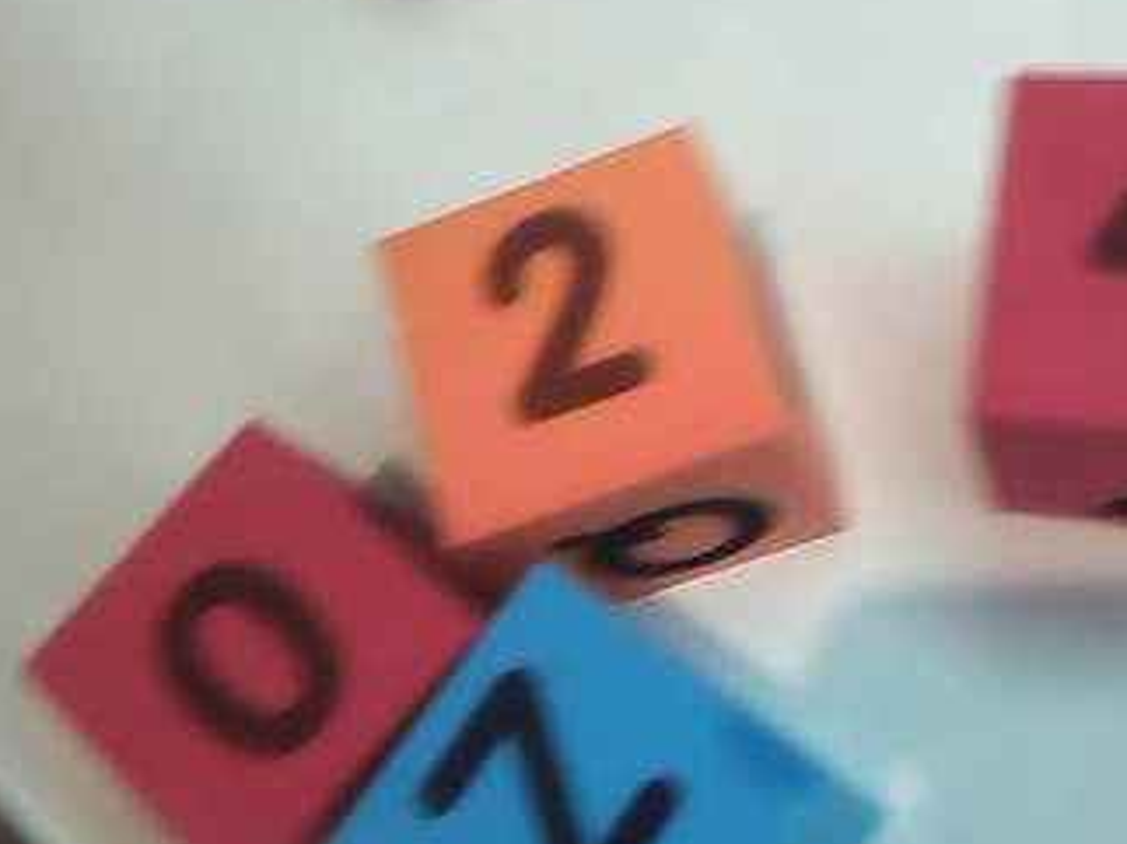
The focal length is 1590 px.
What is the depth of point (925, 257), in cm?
26.8
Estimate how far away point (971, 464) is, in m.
0.256
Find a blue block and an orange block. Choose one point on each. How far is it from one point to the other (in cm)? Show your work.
Blue block: at (589, 824), depth ≈ 20.4 cm
Orange block: at (617, 429), depth ≈ 21.8 cm
Offset in the image plane ≈ 5.1 cm
Depth offset = 21.8 − 20.4 = 1.4 cm
Total distance = √(offset in the image plane² + depth offset²) = √(5.1² + 1.4²) = 5.3 cm
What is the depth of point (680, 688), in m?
0.206
